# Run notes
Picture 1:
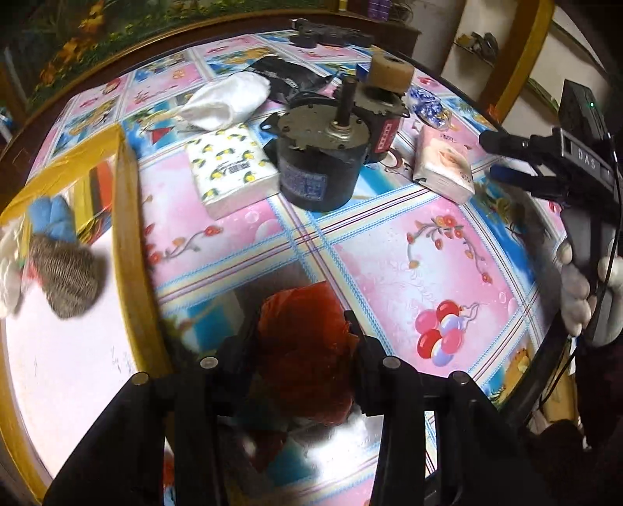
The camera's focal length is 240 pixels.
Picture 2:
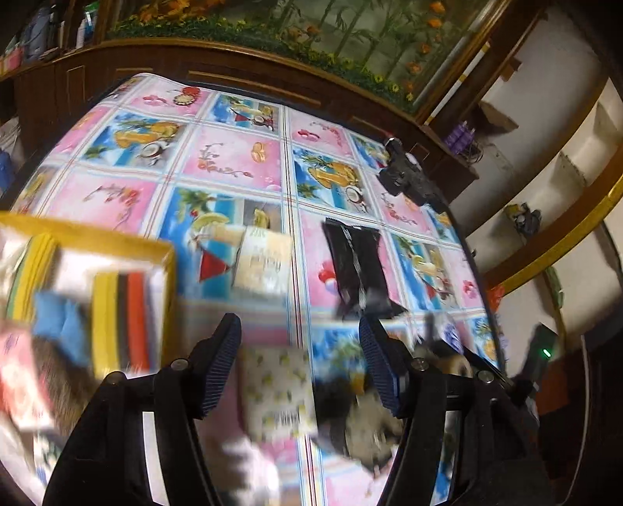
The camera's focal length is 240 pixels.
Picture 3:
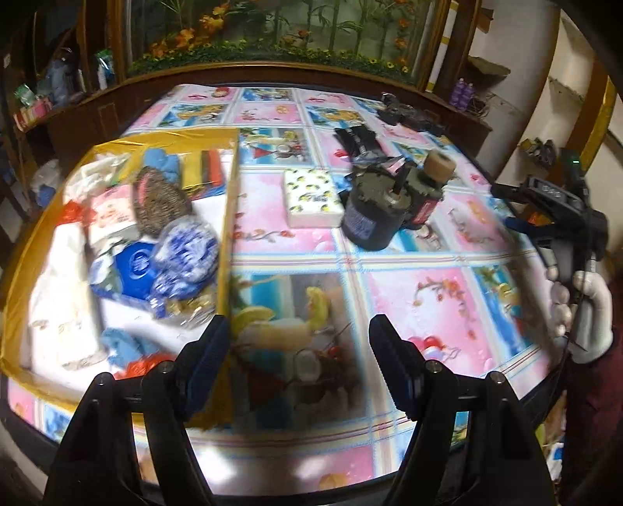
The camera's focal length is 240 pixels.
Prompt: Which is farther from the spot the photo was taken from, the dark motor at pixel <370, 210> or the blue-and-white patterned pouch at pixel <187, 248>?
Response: The dark motor

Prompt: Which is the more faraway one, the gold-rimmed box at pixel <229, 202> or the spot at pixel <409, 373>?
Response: The gold-rimmed box at pixel <229, 202>

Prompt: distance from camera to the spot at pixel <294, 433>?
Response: About 127 millimetres

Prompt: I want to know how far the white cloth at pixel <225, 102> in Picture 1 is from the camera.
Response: About 162 millimetres

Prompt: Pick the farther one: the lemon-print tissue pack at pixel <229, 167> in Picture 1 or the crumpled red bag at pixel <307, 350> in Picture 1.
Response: The lemon-print tissue pack

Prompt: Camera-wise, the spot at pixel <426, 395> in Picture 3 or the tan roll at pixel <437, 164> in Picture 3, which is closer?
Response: The spot at pixel <426, 395> in Picture 3

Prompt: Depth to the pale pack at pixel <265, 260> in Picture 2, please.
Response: About 209 millimetres

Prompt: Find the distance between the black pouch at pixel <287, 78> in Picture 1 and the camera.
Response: About 193 millimetres

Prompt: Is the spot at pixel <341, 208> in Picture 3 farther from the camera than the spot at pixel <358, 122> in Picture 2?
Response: No

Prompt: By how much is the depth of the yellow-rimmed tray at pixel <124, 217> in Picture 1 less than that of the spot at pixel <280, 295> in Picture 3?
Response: 65 millimetres

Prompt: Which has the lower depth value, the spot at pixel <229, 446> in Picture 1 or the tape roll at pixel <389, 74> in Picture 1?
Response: The spot at pixel <229, 446> in Picture 1

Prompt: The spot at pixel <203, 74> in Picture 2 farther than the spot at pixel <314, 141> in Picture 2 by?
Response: About 394 millimetres

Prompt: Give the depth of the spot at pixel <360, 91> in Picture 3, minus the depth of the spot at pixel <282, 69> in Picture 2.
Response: 263 millimetres

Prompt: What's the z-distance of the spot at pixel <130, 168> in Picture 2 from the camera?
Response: About 220 millimetres

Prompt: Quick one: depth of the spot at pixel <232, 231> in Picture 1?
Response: About 156 millimetres

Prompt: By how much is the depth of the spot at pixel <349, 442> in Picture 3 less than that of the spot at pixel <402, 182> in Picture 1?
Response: 60 millimetres

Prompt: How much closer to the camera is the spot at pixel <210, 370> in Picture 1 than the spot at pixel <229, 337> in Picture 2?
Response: 24 millimetres

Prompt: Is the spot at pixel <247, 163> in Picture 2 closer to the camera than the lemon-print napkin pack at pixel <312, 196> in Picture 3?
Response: No

